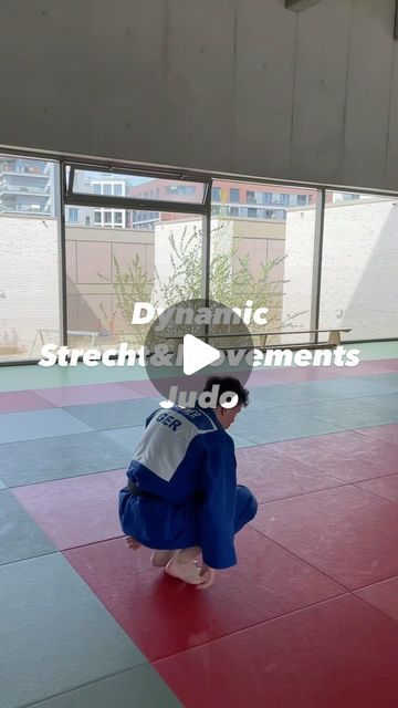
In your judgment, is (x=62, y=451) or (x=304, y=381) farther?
(x=304, y=381)

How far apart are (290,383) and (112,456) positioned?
10.3 feet

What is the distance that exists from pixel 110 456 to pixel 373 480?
1.77 m

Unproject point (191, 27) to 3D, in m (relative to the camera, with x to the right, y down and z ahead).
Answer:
(-0.09, -3.99, 7.36)

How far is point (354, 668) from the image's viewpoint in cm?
208

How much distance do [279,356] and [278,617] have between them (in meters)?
6.33

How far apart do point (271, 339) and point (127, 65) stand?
4315mm

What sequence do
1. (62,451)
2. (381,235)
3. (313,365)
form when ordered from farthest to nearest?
(381,235)
(313,365)
(62,451)

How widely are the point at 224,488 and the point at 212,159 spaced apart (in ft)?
20.4

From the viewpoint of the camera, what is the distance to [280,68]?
8109 mm

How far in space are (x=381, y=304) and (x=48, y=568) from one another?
30.2ft

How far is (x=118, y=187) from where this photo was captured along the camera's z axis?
24.8ft

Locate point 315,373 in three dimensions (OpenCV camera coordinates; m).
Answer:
(1.45, 0.24, 7.48)

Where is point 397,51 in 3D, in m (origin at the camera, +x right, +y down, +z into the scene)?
(3.02, -4.60, 9.15)

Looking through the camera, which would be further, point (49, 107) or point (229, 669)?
point (49, 107)

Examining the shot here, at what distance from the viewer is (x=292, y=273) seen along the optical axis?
1028cm

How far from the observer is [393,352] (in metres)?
9.32

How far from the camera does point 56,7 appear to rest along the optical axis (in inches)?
255

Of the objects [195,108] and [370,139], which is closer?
[195,108]

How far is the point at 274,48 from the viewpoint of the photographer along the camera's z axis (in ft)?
26.3

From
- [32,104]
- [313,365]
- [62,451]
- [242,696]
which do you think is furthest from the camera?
[313,365]

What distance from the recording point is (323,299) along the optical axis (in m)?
10.2

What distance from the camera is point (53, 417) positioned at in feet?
17.0
